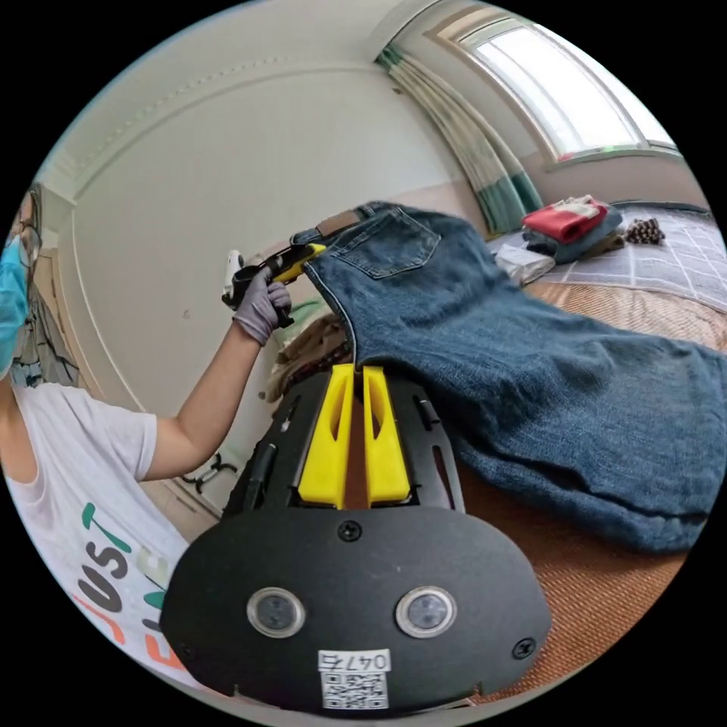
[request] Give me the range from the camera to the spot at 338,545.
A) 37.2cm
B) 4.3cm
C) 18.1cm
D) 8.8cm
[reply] B) 4.3cm
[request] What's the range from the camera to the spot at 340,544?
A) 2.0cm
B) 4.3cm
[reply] B) 4.3cm
